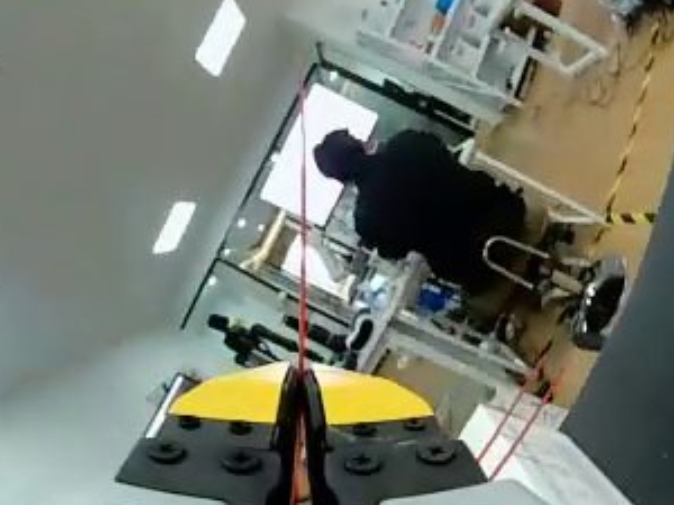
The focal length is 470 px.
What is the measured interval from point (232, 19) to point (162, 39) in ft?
3.06

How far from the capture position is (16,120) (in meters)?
1.84

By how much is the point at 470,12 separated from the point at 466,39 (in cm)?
29.6

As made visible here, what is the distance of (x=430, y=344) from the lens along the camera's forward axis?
1985 mm

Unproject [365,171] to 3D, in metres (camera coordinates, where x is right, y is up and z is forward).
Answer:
(0.098, 0.278, 1.621)

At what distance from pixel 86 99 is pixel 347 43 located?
2.97 m

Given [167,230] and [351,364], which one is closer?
[351,364]

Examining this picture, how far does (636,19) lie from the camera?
2.06 metres

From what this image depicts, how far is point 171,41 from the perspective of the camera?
2823mm

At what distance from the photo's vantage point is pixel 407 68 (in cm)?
449.0

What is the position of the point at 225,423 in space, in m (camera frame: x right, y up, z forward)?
(-0.019, -0.031, 0.080)

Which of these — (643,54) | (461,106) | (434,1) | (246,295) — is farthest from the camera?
(246,295)

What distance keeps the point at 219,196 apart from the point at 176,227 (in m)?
0.90

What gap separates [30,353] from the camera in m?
3.03

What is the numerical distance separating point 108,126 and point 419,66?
3021mm

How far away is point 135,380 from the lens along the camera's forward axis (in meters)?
4.36

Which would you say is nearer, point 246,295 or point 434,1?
point 434,1

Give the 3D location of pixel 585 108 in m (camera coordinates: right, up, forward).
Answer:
(1.557, 0.815, 2.549)

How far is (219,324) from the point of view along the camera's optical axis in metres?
4.34

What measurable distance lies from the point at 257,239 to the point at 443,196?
487.0cm

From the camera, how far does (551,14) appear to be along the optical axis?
374.5 cm

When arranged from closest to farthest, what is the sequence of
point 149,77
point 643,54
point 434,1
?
point 643,54 < point 149,77 < point 434,1

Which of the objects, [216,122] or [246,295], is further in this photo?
[246,295]
